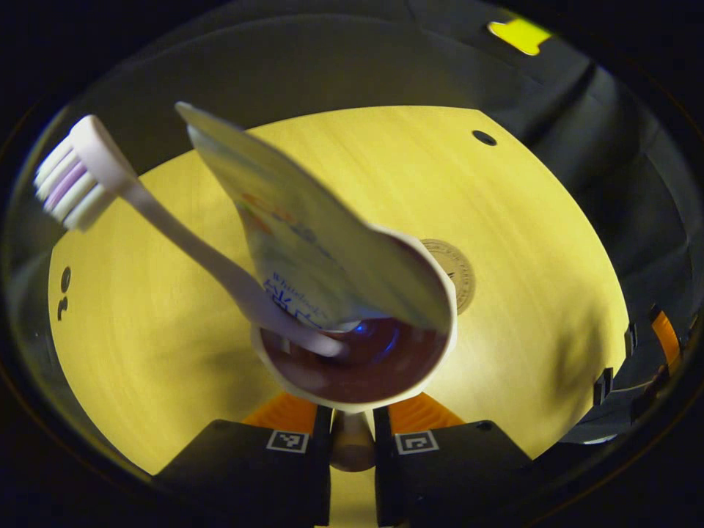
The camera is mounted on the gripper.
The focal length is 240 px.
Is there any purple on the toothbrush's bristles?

Yes, there is a purple stripe among the white bristles.

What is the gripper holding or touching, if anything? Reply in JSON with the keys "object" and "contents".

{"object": "cup", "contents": ["toothbrush", "tube"]}

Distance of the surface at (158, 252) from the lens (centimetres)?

21 centimetres

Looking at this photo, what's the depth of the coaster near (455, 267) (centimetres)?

23 centimetres

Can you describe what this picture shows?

A gripper with black and orange fingers is at a cup containing a toothbrush and a tube, above a light wooden table surrounded by dark cloth.

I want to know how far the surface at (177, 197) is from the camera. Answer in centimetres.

24 centimetres

